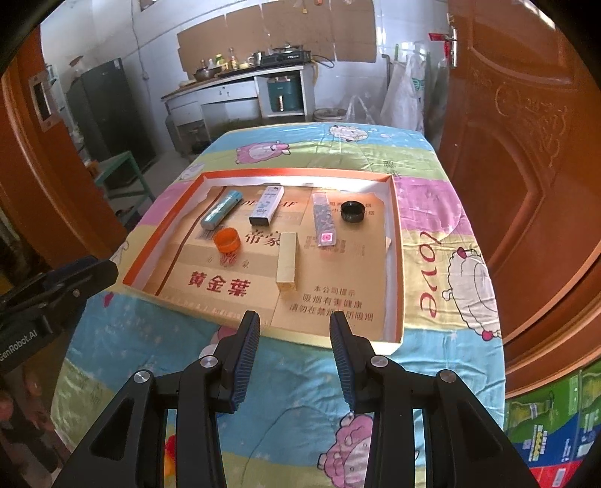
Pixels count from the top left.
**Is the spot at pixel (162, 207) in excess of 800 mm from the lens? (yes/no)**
no

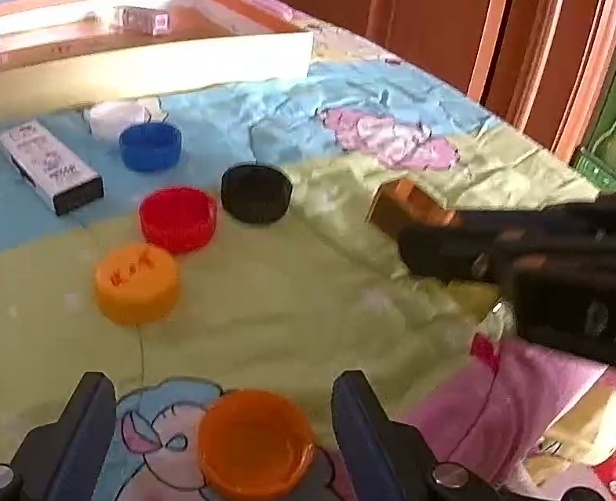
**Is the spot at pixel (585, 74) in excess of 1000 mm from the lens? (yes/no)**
no

